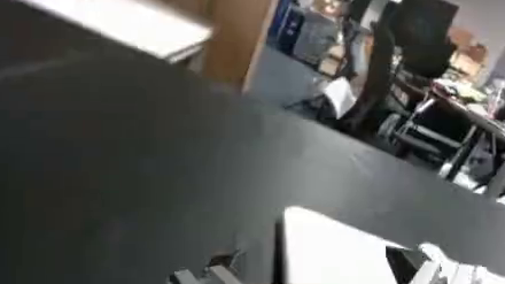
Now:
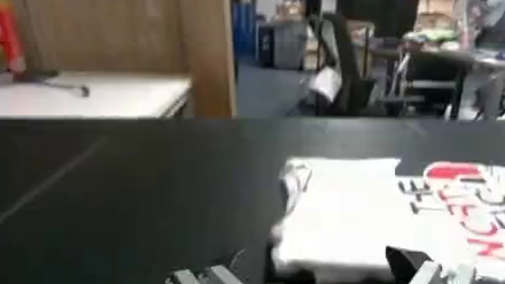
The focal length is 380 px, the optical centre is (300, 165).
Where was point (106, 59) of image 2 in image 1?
out of view
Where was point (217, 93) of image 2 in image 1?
[235, 58]
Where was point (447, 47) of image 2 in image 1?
[473, 109]
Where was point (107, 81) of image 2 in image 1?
out of view
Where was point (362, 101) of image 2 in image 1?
[373, 127]
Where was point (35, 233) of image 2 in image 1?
out of view
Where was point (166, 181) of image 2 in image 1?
[138, 154]
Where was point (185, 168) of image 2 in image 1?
[172, 143]
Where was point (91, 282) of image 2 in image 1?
out of view
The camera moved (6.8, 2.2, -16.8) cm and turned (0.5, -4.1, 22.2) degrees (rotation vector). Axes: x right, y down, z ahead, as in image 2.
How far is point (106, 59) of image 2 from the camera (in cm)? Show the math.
Match in image 1: out of view, so can't triangulate
Depth by eye ≈ 141.3 cm
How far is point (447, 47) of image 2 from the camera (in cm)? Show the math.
Match in image 1: (473, 109)
Lens distortion: small
Corrected for the turn = (473, 109) rotated by (-0.5, 4.1, -22.2) degrees = (471, 42)
Parallax in x = 471 − 447 = 24 px
Pixels from centre = 471 − 300 = 171 px
Depth = (focal length × move right − pixels from centre × move ahead) / parallax = (380 × 6.8 − 171 × (-16.8)) / 24 = (2584 − (-2872.8)) / 24 = 5456.8 / 24 = 227.4 cm
